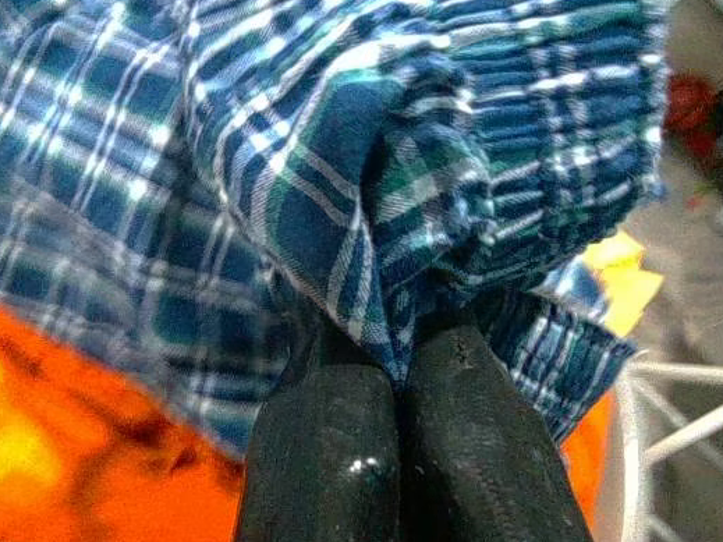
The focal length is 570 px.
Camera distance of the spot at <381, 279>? 0.070 metres
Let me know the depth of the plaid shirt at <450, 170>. 0.071 metres
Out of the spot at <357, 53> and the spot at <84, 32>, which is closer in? The spot at <357, 53>
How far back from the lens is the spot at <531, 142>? 0.080 metres
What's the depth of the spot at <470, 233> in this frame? 0.074 metres
